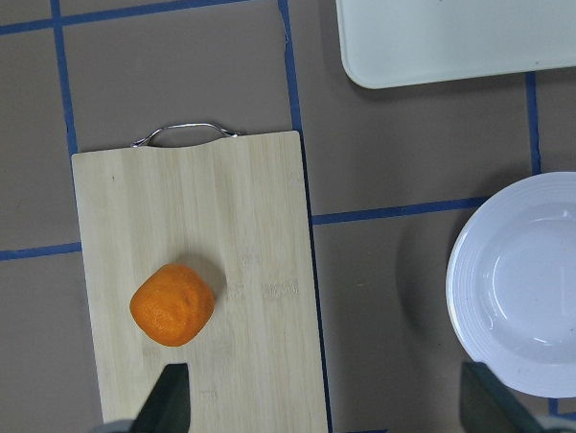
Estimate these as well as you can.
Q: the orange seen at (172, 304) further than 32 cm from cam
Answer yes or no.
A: Yes
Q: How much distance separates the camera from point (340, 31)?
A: 45.0 cm
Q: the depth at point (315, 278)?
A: 47.4 cm
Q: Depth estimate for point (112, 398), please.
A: 48.1 cm
